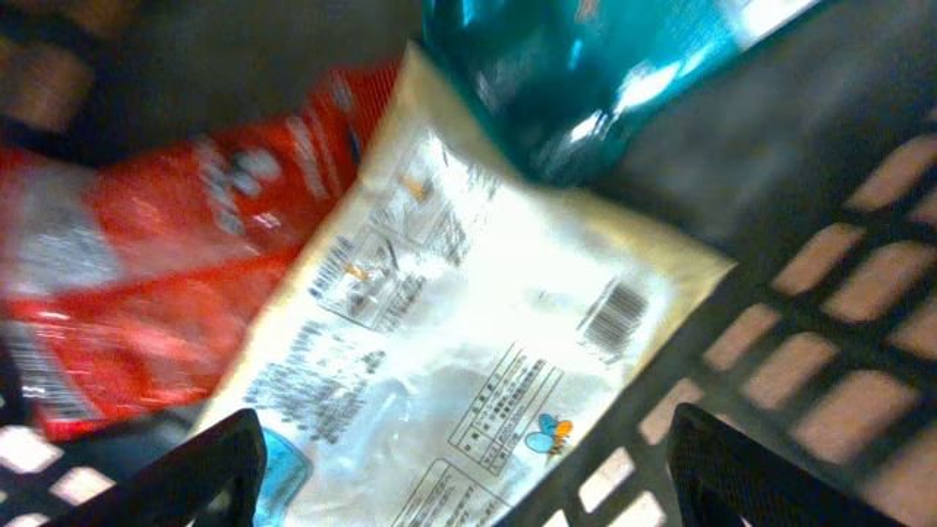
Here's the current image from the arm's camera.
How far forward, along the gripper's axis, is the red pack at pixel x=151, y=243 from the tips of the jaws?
0.062 m

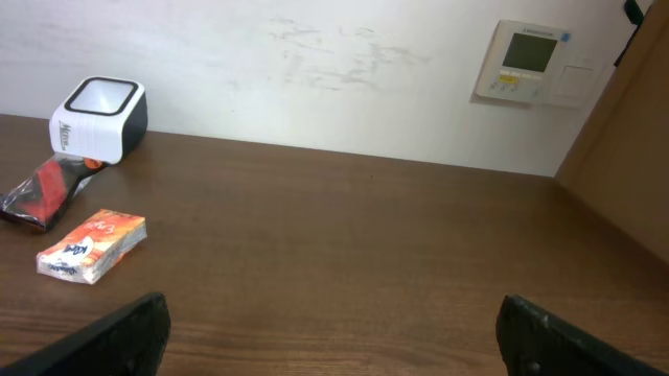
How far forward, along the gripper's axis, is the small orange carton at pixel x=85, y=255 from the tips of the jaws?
0.162 m

